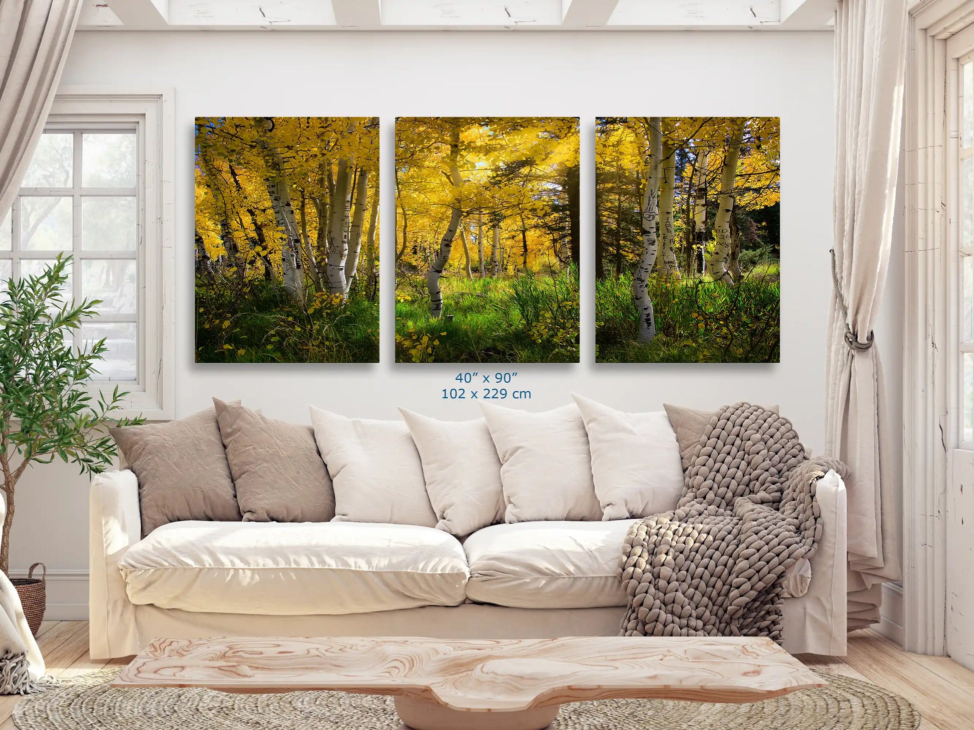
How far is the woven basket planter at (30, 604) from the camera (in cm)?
329.3
